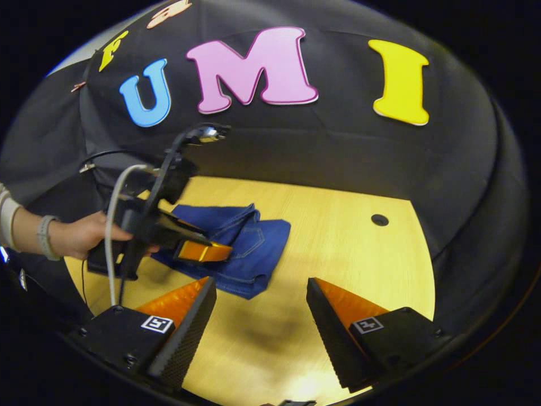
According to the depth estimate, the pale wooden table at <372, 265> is 13 in from the camera.
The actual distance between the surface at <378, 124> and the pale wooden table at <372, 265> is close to 15 in.
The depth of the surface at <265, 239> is 14 in.
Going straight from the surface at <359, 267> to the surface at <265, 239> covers 9 in.
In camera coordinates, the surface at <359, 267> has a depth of 13 in.
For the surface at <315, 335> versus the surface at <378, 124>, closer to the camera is the surface at <315, 335>.
